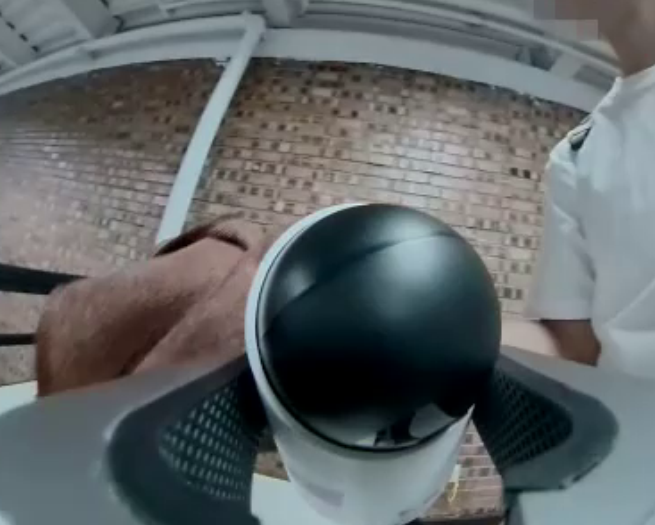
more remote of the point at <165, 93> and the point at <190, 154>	point at <165, 93>
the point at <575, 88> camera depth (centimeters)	104.5
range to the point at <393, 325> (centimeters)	7.8
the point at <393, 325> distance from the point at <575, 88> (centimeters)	211.4
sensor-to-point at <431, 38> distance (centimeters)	134.2
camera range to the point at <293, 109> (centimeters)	126.4
